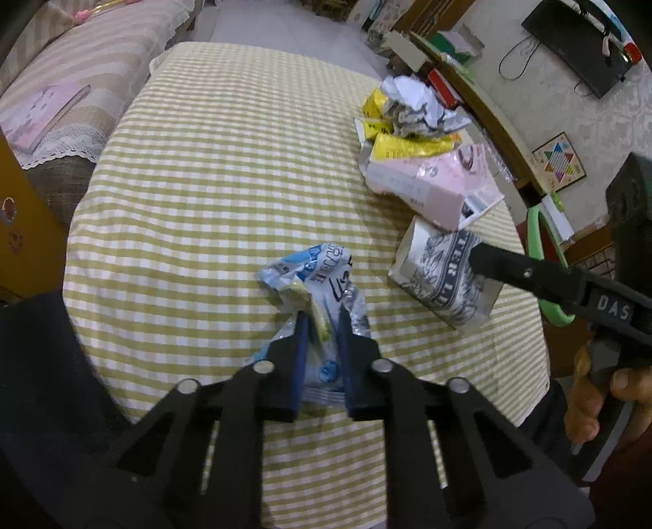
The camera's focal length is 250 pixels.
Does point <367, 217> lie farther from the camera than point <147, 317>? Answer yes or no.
Yes.
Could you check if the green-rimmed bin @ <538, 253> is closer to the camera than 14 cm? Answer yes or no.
No.
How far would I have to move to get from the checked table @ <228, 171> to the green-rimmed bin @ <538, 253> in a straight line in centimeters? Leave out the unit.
44.8
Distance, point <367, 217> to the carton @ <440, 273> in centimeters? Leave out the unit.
7.6
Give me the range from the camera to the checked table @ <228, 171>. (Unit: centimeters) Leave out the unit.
16.6
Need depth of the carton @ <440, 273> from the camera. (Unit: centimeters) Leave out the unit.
15.3
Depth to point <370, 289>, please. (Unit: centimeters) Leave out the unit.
17.5
